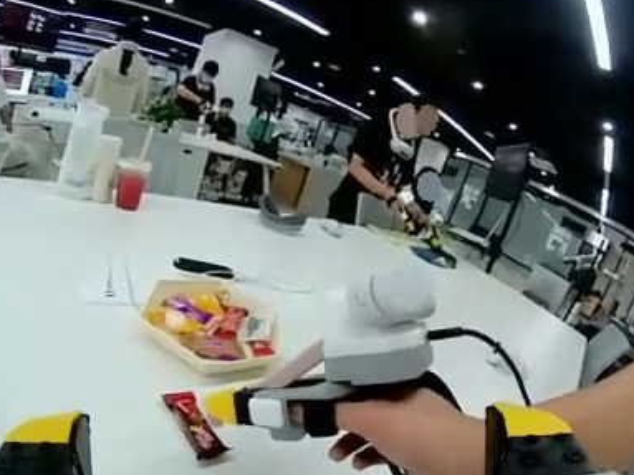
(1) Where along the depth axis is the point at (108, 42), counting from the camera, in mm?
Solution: about 4864 mm
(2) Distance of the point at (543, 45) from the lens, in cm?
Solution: about 265.4 cm
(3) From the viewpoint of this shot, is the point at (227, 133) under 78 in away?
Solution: no
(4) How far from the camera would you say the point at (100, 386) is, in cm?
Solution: about 29.5 cm
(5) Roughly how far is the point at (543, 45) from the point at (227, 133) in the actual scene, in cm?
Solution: about 393.9 cm
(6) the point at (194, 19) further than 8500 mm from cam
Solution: no
